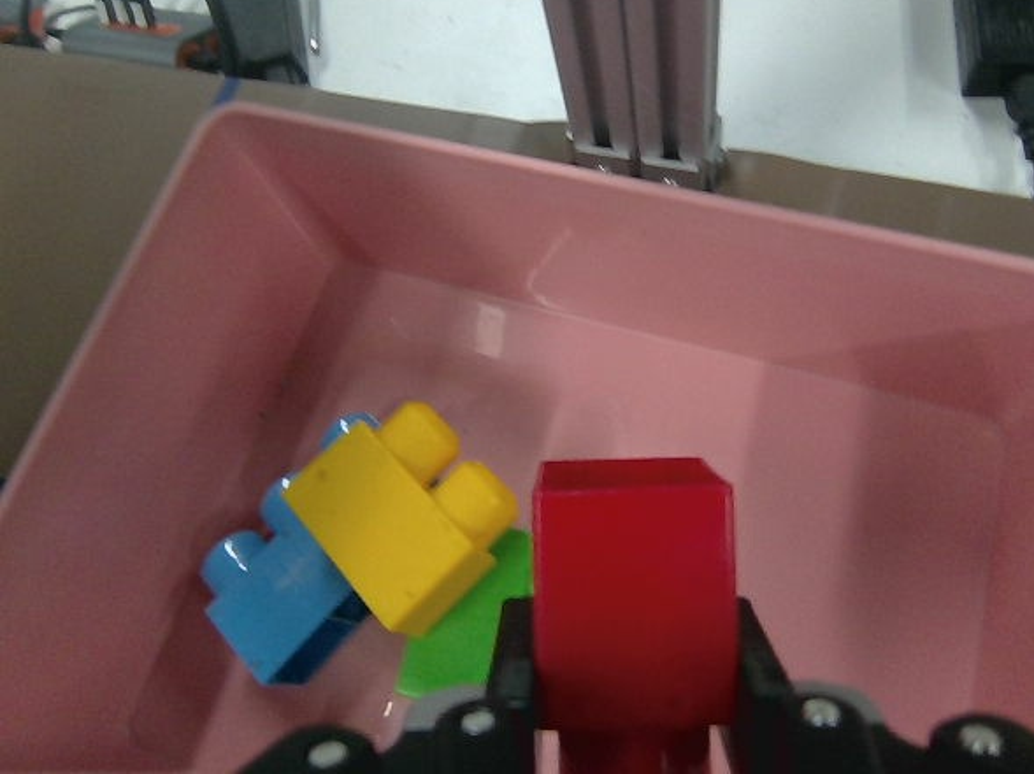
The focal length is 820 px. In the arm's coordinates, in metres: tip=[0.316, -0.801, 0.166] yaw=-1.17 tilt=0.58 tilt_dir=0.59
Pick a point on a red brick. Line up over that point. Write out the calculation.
Red brick: pixel (631, 588)
Going straight down, the gripper lands at: (625, 646)
Gap right in the picture ≈ 0.004 m
Gap up in the picture ≈ 0.005 m
Picture right, in the arm's axes = (cos(yaw), sin(yaw)) = (cos(-1.17), sin(-1.17)) = (0.390, -0.921)
Picture up, in the arm's axes = (-sin(yaw), cos(yaw)) = (0.921, 0.390)
Move = gap right · picture right + gap up · picture up = 0.004 · (0.390, -0.921) + 0.005 · (0.921, 0.390) = (0.006, -0.002) m
Goal = tip + move = (0.316, -0.801) + (0.006, -0.002) = (0.322, -0.803) m
Length of the move = √(0.006² + (-0.002)²) = 0.006 m
Already lined up (within 0.02 m)? 0.006 < 0.02, so yes
